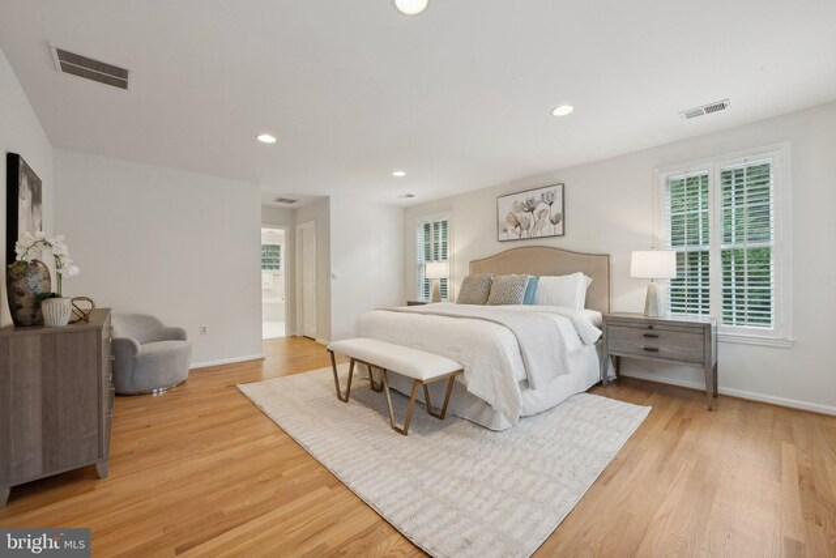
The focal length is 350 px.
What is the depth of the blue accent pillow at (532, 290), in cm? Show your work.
Opposite edges: (533, 275), (528, 305)
Physical span ≈ 33.2 cm
Span in the image = √((533 − 528)² + (305 − 275)²) = 30 px
Depth = focal length × physical span ÷ span in the image = 350 × 33.2 ÷ 30 = 387.3 cm
